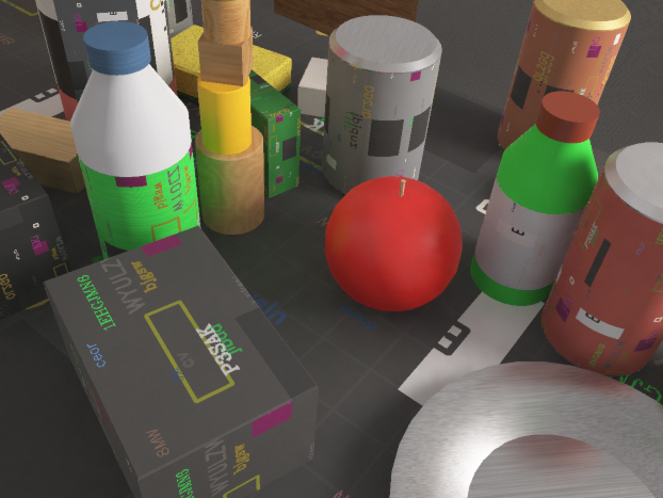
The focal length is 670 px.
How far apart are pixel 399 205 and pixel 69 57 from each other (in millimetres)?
197

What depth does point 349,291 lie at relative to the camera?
1.278ft

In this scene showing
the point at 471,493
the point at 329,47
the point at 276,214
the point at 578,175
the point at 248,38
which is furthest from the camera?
the point at 276,214

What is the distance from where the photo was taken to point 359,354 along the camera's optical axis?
15.31 inches

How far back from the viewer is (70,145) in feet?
1.538

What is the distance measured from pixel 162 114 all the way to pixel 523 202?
199 mm

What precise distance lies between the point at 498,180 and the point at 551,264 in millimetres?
62

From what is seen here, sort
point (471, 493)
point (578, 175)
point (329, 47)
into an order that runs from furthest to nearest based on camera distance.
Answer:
point (329, 47), point (578, 175), point (471, 493)

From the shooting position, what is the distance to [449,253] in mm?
374

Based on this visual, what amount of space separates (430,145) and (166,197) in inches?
9.90

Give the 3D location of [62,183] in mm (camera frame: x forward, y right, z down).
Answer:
(472, -189, -46)

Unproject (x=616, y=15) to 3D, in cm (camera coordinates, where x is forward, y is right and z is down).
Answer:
(45.3, 19.2, -15.7)

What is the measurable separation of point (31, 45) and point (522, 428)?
0.543 metres

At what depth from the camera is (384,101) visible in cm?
42.7

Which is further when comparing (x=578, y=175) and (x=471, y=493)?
(x=578, y=175)

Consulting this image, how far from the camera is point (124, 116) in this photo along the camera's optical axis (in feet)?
1.090

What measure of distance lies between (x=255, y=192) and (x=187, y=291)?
4.90 inches

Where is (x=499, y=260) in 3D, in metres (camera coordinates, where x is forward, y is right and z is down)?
(0.406, 0.102, 0.007)

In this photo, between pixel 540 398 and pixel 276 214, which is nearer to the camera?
pixel 540 398

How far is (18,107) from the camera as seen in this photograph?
54.9cm

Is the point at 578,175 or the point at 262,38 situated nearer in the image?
the point at 578,175

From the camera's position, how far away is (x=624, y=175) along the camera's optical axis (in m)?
0.323

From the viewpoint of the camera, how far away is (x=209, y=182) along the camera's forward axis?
426 millimetres
